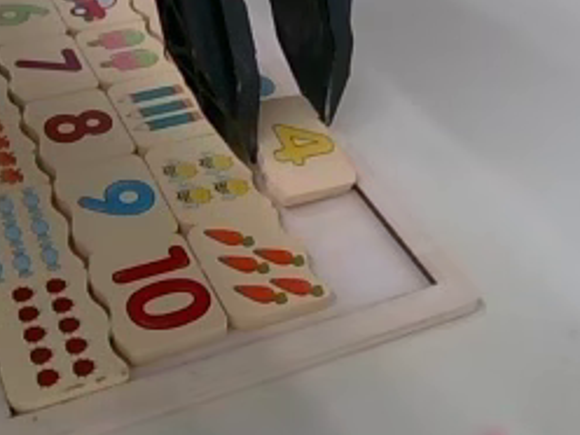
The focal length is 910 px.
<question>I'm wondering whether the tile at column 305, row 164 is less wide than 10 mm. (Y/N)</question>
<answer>N</answer>
